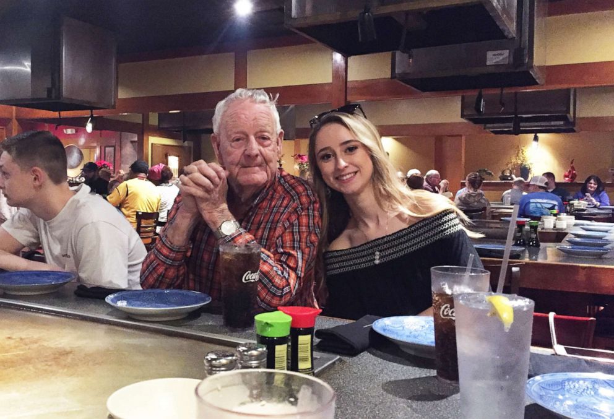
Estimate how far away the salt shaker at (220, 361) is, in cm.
92.3
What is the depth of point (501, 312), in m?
0.768
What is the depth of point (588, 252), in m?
3.205
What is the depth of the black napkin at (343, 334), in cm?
120.5
